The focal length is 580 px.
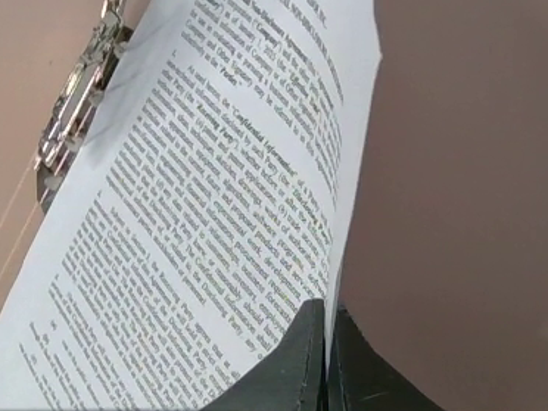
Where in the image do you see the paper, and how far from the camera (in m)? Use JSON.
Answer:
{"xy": [221, 168], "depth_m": 0.221}

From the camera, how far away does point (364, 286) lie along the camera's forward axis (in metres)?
0.17

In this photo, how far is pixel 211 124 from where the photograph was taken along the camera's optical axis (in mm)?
228

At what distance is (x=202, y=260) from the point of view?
222mm

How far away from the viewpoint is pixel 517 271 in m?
0.14

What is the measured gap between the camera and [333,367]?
9.6cm

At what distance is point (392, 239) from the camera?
169mm

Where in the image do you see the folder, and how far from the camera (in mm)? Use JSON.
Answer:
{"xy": [531, 168], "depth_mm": 143}

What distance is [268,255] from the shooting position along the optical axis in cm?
20.2

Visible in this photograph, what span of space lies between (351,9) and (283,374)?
0.438 feet

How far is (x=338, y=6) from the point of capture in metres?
0.19

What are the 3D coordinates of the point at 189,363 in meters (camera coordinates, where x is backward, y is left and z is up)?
(-0.220, 0.032, -0.059)

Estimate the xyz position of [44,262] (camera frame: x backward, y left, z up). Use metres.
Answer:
(-0.292, 0.111, -0.028)

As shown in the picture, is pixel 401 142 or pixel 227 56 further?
pixel 227 56

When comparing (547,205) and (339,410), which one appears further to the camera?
(547,205)

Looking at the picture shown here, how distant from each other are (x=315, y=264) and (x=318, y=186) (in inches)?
1.01

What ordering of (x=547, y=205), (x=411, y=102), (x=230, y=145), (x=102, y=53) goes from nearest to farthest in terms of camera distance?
(x=547, y=205) < (x=411, y=102) < (x=230, y=145) < (x=102, y=53)

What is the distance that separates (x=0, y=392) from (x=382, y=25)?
264 mm

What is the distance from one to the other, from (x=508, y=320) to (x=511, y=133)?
49 millimetres
